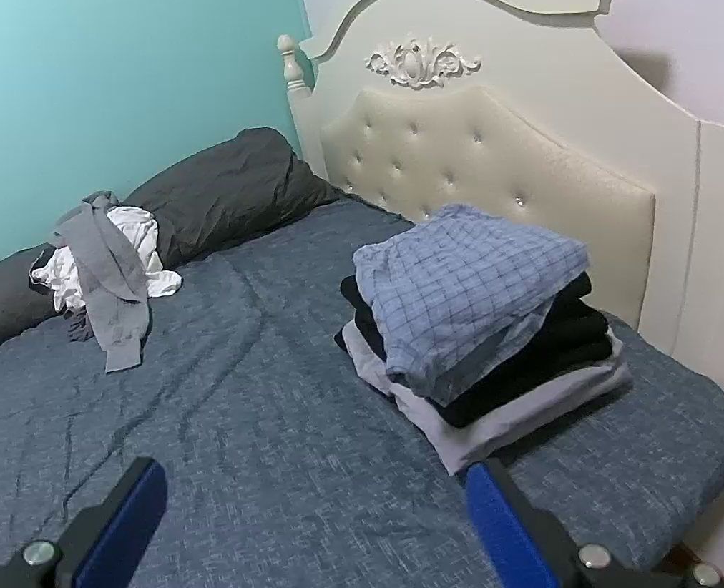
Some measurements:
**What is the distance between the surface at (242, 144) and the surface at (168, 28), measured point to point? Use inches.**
20.9

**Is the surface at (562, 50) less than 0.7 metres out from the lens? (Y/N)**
Y

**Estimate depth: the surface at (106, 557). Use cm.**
7.0

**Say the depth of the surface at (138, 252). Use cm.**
106.8

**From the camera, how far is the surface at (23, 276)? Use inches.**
37.9

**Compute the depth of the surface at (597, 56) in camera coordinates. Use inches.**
18.5

